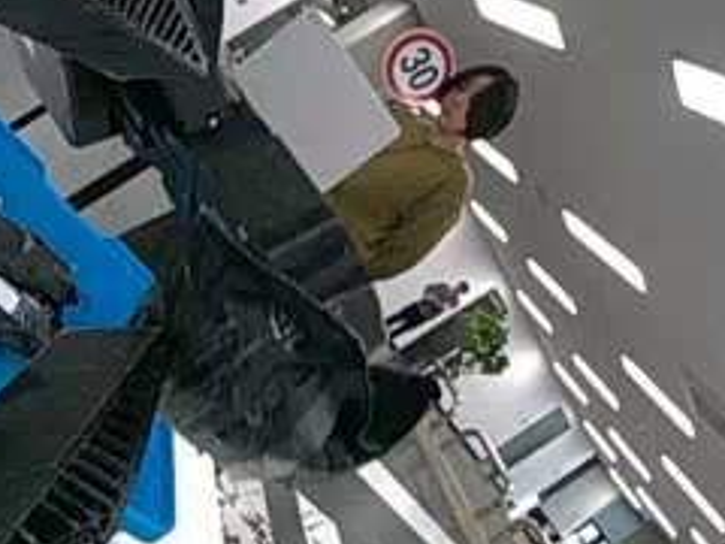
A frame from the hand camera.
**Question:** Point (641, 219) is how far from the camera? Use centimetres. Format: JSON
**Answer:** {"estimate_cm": 475.6}

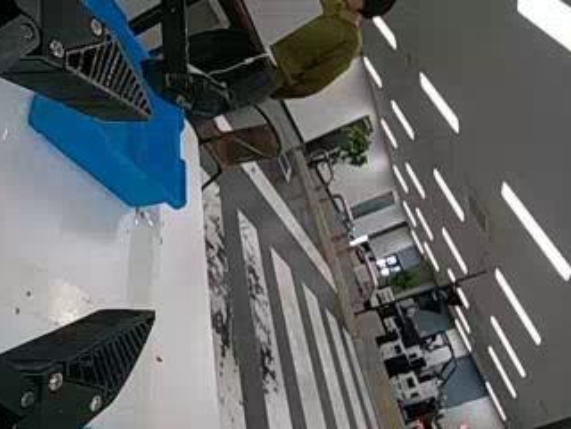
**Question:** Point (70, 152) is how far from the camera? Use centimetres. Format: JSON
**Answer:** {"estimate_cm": 47.8}

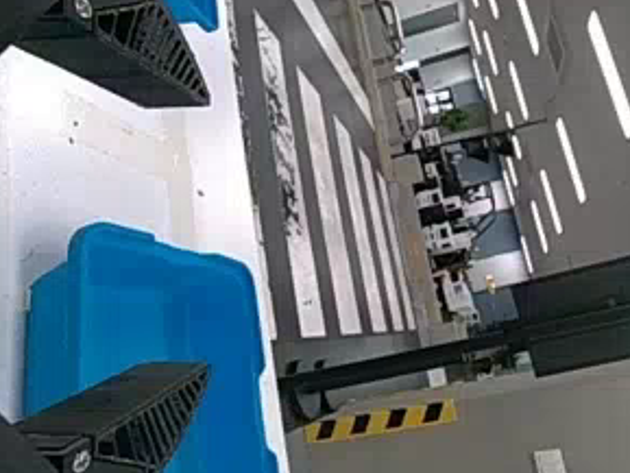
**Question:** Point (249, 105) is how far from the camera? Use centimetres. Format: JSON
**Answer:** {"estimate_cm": 286.1}

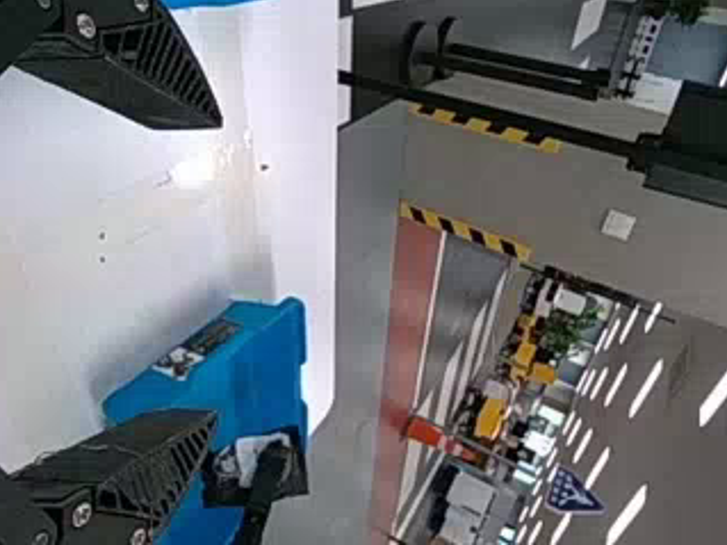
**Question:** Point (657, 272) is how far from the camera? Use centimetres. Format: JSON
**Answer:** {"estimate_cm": 226.3}

